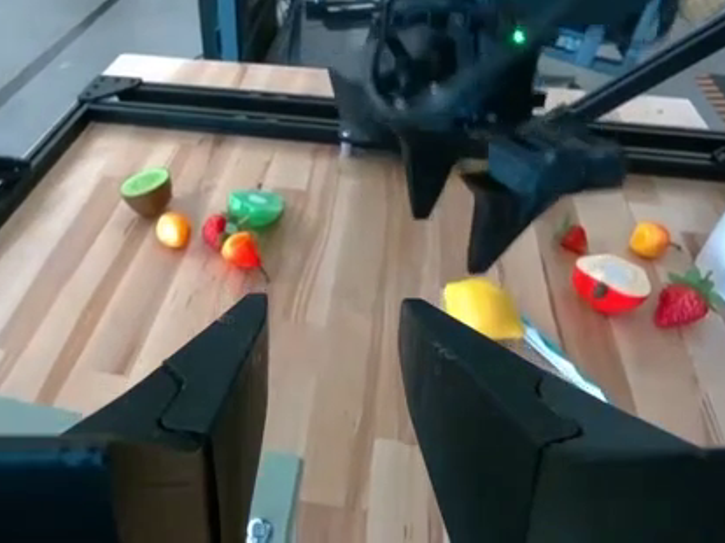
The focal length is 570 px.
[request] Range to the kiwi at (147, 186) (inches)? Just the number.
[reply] 20.9
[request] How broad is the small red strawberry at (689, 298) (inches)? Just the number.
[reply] 1.8
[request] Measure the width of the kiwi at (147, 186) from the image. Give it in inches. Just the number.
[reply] 1.8
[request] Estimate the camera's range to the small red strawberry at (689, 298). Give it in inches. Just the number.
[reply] 16.8
